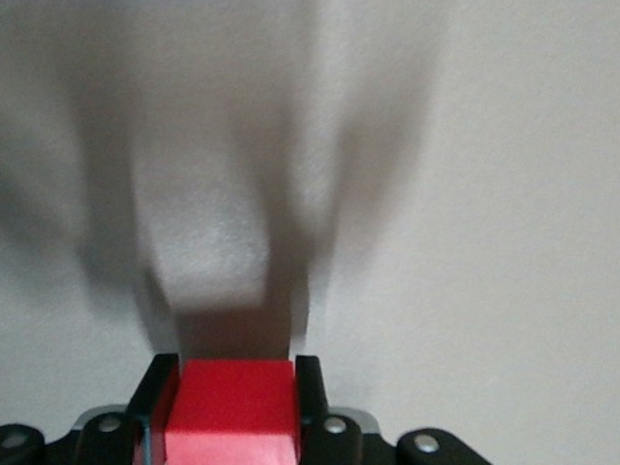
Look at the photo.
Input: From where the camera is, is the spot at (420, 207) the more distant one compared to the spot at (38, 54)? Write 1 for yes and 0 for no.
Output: 1
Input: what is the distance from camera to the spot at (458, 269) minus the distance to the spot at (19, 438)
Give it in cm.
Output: The spot at (458, 269) is 6.1 cm farther back.
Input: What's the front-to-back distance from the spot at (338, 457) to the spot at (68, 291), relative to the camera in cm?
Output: 4.9 cm behind.
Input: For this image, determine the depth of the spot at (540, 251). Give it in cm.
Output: 16.7 cm or so.
